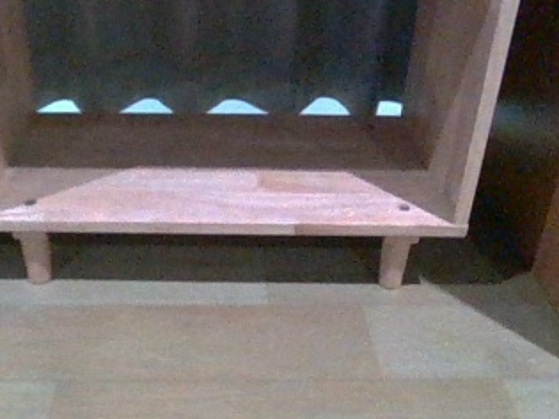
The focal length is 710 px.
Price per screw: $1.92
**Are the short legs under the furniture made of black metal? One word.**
No

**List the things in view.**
There is an open wooden shelf unit with short legs, a dark backing, a light wood-look floor and a brown surface at the right.

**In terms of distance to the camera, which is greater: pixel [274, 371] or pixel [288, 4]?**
pixel [288, 4]

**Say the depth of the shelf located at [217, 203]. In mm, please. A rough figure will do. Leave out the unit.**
887

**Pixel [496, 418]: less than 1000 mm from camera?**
Yes.

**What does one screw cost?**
One screw costs $1.92.

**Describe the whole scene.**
A low, open wooden piece of furniture stands on short round legs on a light wood-look floor. Its inside is in shadow, with a dark backing and pale scalloped gaps along the bottom of it. A bright patch of light falls across its front edge, and a brown surface stands to the right.

